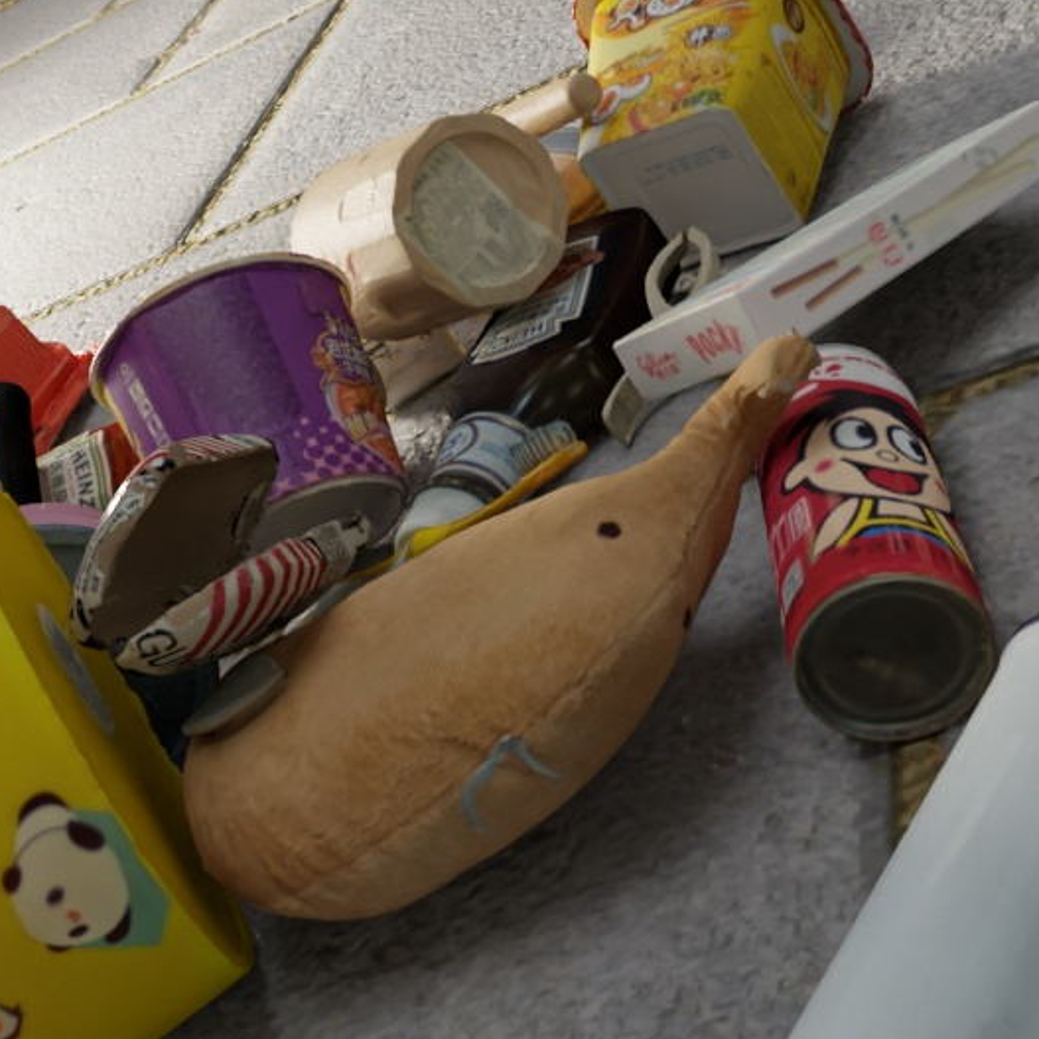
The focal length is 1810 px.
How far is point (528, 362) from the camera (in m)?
0.691
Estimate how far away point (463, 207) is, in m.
0.717
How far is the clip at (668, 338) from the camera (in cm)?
70.3
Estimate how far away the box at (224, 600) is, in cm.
56.7
